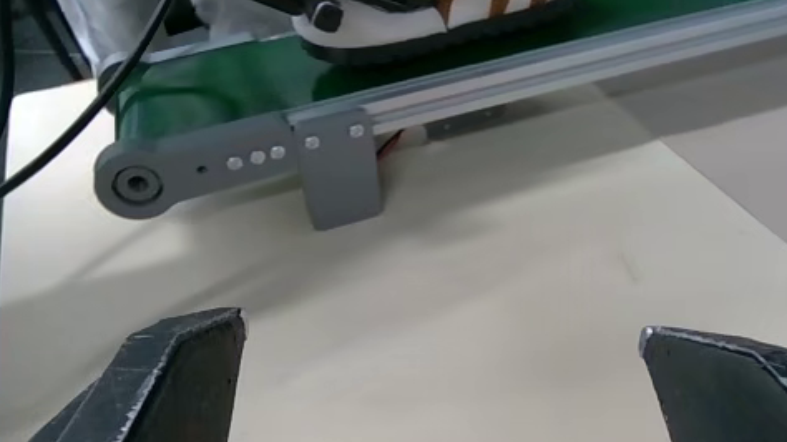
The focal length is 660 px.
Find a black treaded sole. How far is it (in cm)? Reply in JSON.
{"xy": [391, 54], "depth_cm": 32.0}
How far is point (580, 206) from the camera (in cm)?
34.5
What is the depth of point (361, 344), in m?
0.291
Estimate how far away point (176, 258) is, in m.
0.342
